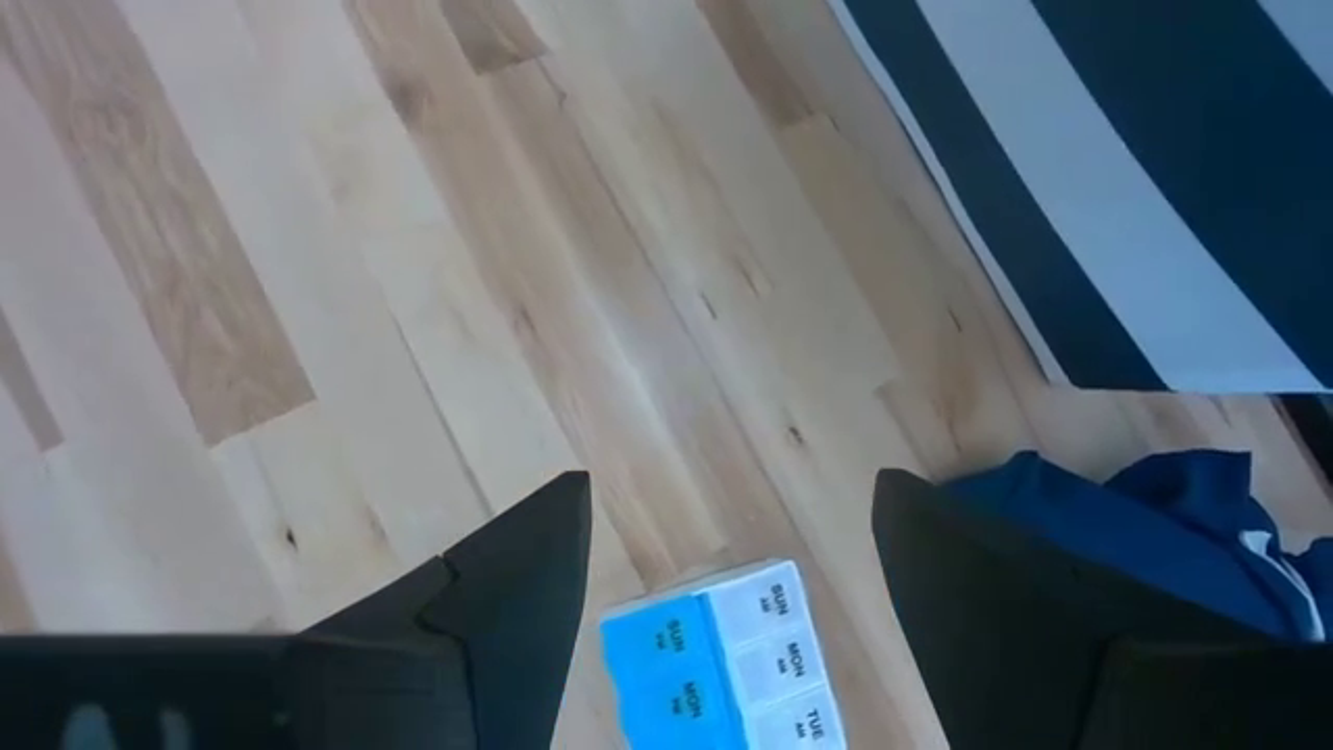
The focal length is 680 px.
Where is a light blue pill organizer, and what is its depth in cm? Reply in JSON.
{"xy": [717, 657], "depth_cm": 28.0}
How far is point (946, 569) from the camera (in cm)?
8.2
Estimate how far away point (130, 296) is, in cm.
28.6
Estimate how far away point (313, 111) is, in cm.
31.8
